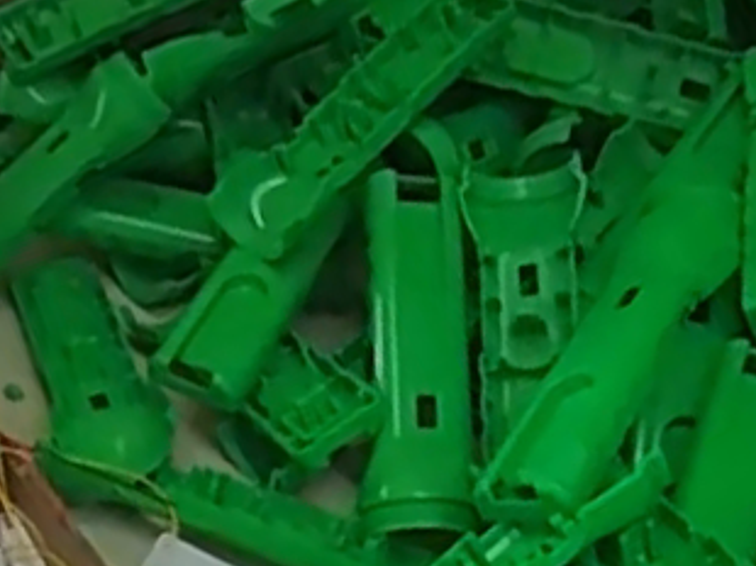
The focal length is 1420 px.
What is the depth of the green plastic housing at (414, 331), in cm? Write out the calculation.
Edges: (428, 124), (428, 535)
True size ≈ 17.3 cm
Size in pixels = 535 - 124 = 411 px
Distance from the camera = focal length × true size / size in pixels = 1420 × 17.3 / 411 = 59.8 cm
